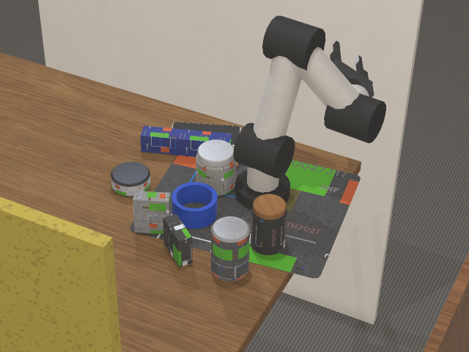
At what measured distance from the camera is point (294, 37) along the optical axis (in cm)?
200.2

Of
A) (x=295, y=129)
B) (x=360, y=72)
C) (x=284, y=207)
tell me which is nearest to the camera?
(x=284, y=207)

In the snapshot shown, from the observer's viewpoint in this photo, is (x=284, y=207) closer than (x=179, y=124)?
Yes

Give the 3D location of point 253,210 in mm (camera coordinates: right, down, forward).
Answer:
(37, 68, 1997)

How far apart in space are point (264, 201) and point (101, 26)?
1.024 metres

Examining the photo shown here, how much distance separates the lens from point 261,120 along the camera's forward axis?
6.772 ft

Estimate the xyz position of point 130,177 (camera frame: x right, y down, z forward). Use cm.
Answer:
(-22.1, 0.2, 216.7)

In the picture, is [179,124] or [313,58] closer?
[313,58]

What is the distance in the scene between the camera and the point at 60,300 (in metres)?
1.284

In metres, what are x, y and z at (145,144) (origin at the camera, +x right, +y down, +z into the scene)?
(-0.200, -0.071, 2.276)

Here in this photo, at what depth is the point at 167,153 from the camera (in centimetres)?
228.5

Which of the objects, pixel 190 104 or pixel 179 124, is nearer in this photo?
pixel 179 124

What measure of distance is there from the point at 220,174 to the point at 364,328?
103.6 centimetres

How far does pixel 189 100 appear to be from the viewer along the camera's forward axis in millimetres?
2809

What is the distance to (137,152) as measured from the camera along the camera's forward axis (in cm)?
229.3

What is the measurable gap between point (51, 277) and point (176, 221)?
29.47 inches

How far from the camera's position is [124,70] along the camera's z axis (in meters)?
2.855

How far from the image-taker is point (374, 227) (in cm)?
276.6

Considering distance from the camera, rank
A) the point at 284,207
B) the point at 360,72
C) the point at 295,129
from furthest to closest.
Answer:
the point at 295,129, the point at 360,72, the point at 284,207

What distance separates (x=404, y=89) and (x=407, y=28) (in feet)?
0.553

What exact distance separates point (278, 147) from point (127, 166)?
354mm

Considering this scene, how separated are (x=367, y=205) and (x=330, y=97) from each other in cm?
75.4

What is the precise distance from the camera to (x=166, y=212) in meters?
2.040
